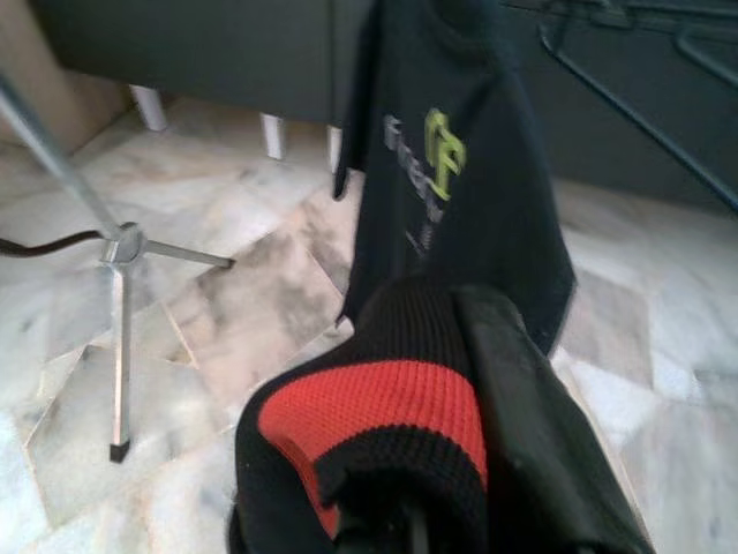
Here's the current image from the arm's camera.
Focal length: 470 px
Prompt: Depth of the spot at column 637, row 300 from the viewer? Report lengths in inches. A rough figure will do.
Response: about 44 inches

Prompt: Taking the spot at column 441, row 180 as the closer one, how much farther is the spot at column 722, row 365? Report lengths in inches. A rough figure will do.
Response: about 27 inches

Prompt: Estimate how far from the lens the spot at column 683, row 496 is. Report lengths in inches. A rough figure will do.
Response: about 33 inches

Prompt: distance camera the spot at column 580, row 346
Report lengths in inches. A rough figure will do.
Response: about 41 inches

